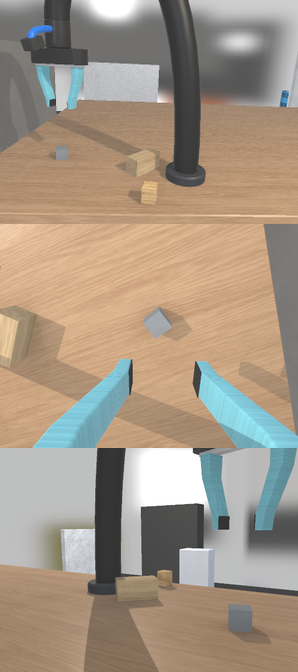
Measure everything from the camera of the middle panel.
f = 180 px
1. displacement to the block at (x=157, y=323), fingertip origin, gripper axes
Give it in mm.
To touch the block at (x=157, y=323), the robot must shift its gripper 3mm to the left, 13mm up and 103mm forward.
